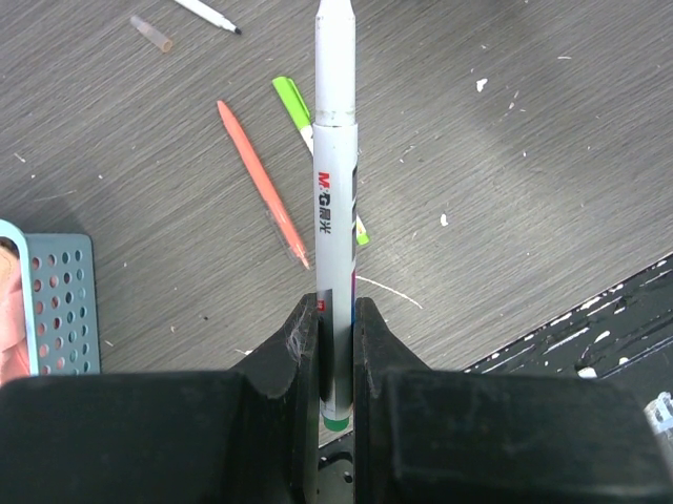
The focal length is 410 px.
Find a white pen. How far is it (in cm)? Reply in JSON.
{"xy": [334, 126], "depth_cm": 9.5}
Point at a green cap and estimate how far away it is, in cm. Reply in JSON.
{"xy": [286, 88], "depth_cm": 30.7}
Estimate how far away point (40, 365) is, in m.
0.263
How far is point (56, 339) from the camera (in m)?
0.287
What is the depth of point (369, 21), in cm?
30.9
